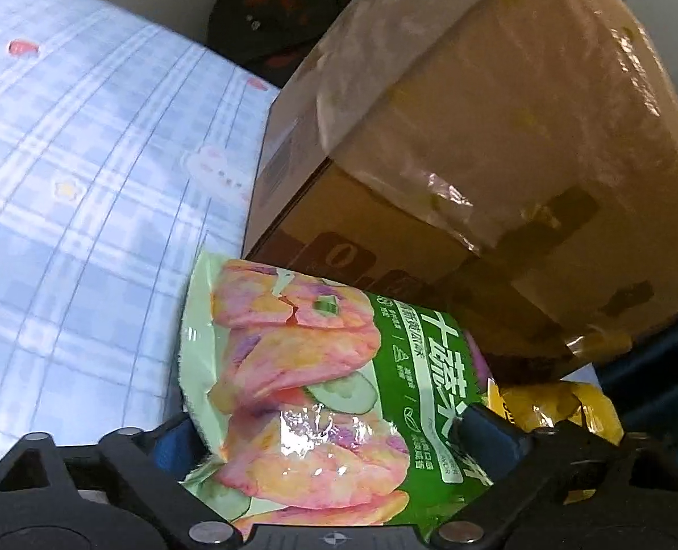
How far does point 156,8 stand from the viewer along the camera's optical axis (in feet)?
3.266

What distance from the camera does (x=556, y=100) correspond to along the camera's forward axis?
0.512 feet

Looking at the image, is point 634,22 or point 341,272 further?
point 341,272

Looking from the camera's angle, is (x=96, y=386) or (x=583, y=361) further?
(x=583, y=361)

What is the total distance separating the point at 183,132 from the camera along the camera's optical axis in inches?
8.58

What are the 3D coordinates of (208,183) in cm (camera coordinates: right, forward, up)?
(-6.5, 20.5, 4.7)

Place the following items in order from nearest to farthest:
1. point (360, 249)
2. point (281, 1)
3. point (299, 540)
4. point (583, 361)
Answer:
point (299, 540) < point (360, 249) < point (583, 361) < point (281, 1)

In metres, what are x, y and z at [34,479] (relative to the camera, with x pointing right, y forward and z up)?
(-0.070, 0.071, -0.045)

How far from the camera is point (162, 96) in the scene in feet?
0.741

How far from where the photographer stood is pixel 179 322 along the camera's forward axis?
149 millimetres

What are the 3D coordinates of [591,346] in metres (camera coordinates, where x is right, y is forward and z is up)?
(0.195, 0.285, -0.051)

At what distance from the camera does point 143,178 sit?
0.586 feet

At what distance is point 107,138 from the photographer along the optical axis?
17.8 cm

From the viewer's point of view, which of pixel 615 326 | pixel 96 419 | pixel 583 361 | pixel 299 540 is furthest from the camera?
pixel 583 361

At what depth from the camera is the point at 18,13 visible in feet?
0.599

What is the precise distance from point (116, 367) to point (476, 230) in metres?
0.172

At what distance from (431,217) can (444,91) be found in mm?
64

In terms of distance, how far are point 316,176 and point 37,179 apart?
0.119 metres

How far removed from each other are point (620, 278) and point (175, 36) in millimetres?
368

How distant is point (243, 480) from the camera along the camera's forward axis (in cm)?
10.0

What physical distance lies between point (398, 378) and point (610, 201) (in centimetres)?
15.4

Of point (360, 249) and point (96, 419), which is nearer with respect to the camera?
point (96, 419)

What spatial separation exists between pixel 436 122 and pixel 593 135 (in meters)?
0.077
